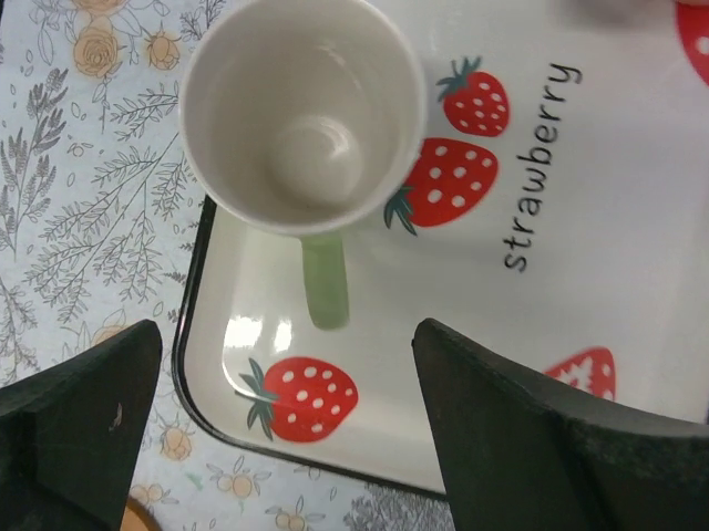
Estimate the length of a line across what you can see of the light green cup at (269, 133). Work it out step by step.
Actual size ≈ 7.8 cm
Opposite edges: (180, 97), (397, 187)
Size in the image = √((397 − 180)² + (187 − 97)²) = 235 px
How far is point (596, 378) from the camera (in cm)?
24.4
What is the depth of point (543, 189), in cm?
24.5
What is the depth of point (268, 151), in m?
0.253
